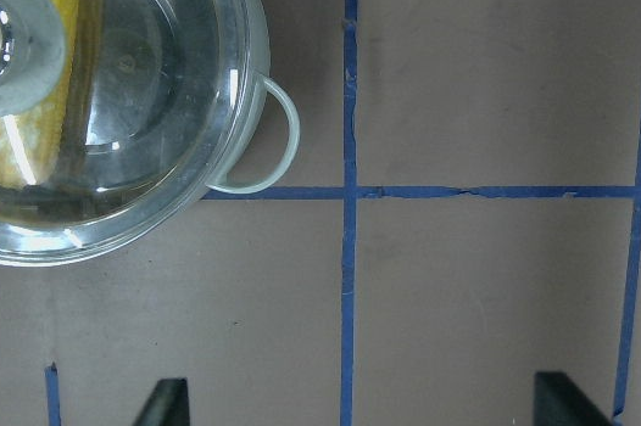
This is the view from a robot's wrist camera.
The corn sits 0.261 m from the gripper's fingertips.
